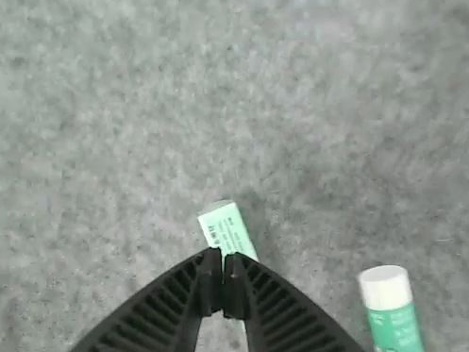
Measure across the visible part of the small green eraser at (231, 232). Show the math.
Real size ~ 1.6 cm
Opposite edges: (207, 242), (245, 227)
Size in the image = sqrt((245 - 207)**2 + (242 - 227)**2) = 41 px
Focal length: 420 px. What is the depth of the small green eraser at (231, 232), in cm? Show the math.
Depth = focal length * real size / size in the image = 420 * 1.6 / 41 = 16.4 cm
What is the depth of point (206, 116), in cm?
17.8
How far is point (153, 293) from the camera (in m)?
0.109
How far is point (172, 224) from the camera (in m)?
0.180
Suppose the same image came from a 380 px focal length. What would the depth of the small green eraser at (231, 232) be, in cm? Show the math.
Depth = focal length * real size / size in the image = 380 * 1.6 / 41 = 14.8 cm
